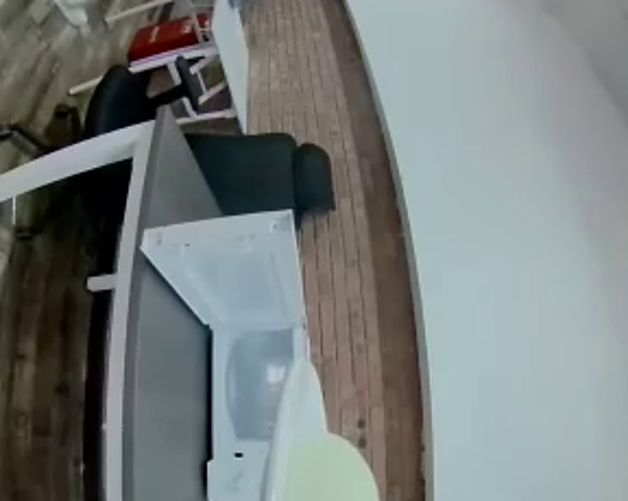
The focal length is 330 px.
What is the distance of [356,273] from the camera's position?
1419 mm

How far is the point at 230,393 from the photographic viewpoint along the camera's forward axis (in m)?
0.759

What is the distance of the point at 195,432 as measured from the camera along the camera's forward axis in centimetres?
61.5

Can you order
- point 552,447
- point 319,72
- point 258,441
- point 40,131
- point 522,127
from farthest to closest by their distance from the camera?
1. point 319,72
2. point 522,127
3. point 40,131
4. point 552,447
5. point 258,441

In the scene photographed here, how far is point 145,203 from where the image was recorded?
23.05 inches

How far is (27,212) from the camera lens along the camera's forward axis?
1.029 metres

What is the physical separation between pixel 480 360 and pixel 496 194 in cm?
75.8

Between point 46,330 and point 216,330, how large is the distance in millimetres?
807

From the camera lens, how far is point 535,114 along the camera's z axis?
1758mm

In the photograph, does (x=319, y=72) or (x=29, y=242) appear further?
(x=319, y=72)

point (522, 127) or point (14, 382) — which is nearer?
point (14, 382)

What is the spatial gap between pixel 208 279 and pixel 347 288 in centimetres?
86.1

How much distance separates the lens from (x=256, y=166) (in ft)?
4.841

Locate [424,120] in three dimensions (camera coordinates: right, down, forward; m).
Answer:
(0.537, -0.654, 1.681)

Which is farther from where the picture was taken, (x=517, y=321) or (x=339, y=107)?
(x=339, y=107)

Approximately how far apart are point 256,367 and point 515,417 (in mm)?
955

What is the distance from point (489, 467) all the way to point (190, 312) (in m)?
1.109

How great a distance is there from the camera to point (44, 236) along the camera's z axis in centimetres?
110.0

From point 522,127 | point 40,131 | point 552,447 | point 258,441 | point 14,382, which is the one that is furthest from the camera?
point 522,127

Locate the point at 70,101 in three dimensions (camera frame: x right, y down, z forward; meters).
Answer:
(-1.080, -0.788, 1.356)

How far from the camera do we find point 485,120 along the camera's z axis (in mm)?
1699

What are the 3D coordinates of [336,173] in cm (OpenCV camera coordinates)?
(11.2, -37.7, 168.3)

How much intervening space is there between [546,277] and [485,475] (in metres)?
0.834
